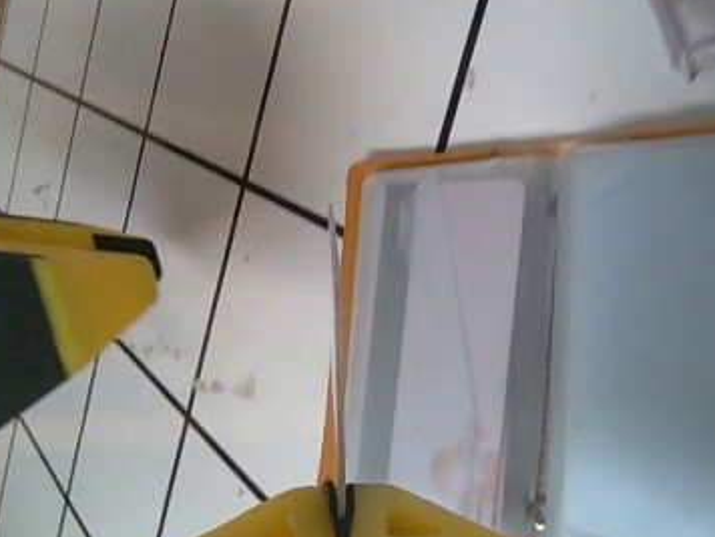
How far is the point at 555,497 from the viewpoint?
0.621 ft

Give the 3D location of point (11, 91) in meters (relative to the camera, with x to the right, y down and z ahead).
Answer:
(-0.255, -0.130, 0.569)

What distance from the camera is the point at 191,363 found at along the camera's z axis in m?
0.330

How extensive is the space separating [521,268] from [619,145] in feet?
0.123

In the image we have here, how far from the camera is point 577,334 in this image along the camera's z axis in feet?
0.620

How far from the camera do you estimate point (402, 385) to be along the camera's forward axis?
0.227 meters

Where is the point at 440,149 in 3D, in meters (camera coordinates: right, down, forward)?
(0.024, -0.034, 0.228)

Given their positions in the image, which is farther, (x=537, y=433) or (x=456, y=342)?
(x=456, y=342)

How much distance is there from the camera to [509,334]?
201 mm

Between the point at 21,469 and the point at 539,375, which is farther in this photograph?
the point at 21,469

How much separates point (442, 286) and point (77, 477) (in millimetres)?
282

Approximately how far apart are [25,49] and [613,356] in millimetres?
505

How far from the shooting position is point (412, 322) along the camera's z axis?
0.226m

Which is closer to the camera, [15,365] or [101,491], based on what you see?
[15,365]

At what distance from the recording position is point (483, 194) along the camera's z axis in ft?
0.680

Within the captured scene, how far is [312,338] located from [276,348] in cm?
2.1

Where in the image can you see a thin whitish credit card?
(338, 354)

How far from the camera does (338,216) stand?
0.261 m
